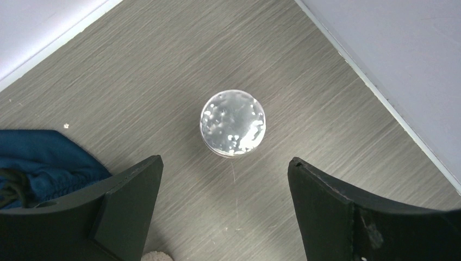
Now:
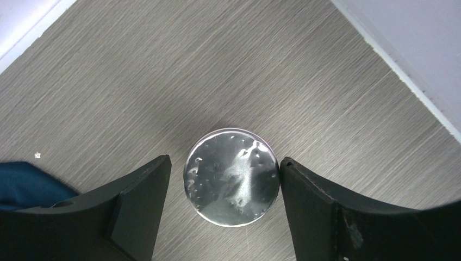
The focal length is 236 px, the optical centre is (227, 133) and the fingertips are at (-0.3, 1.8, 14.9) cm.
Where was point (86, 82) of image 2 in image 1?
[114, 69]
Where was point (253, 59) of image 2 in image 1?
[250, 61]
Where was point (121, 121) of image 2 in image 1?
[140, 102]
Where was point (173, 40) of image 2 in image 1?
[188, 42]
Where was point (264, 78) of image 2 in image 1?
[258, 76]
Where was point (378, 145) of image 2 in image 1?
[347, 136]
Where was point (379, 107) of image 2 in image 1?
[349, 105]
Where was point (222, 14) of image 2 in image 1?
[228, 25]
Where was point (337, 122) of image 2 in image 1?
[315, 114]
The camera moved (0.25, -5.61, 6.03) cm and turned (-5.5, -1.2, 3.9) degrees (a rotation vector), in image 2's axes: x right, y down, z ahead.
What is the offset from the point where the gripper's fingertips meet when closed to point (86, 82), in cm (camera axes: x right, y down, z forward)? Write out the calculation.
In image 1: (114, 69)
Lens distortion: small
Without the rotation = (114, 69) rotated by (5.5, 1.2, -3.9) degrees = (112, 53)
Shift in y = 53 - 82 = -29 px
Pixels from centre = 53 - 133 = -80 px
Depth = (focal length * move down - pixels from centre * move ahead) / shift = (236 * (-5.61) - (-80) * 6.03) / (-29) = (-1323.96 - (-482.4)) / (-29) = -841.56 / (-29) = 29.0 cm
Right of the camera ≈ -17.6 cm
Down from the camera ≈ -6.3 cm
From the fingertips = (right, down, depth) - fingertips = (-17.6, -6.3, 29.0) - (-0.3, 1.8, 14.9) = (-17.3, -8.1, 14.1) cm
Would the fingertips close on that exact spot? no
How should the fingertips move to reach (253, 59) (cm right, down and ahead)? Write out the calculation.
In image 1: (250, 61)
Lens distortion: small
Without the rotation = (250, 61) rotated by (5.5, 1.2, -3.9) degrees = (250, 34)
Shift in y = 34 - 59 = -25 px
Pixels from centre = 34 - 133 = -99 px
Depth = (focal length * move down - pixels from centre * move ahead) / shift = (236 * (-5.61) - (-99) * 6.03) / (-25) = (-1323.96 - (-596.97)) / (-25) = -726.99 / (-25) = 29.1 cm
Right of the camera = (x - centre x) * depth / focal length = (253 - 227) * 29.1 / 236 = 3.2 cm
Down from the camera = (y - centre y) * depth / focal length = (59 - 133) * 29.1 / 236 = -9.1 cm
From the fingertips = (right, down, depth) - fingertips = (3.2, -9.1, 29.1) - (-0.3, 1.8, 14.9) = (3.5, -10.9, 14.2) cm
Would the fingertips close on that exact spot? no
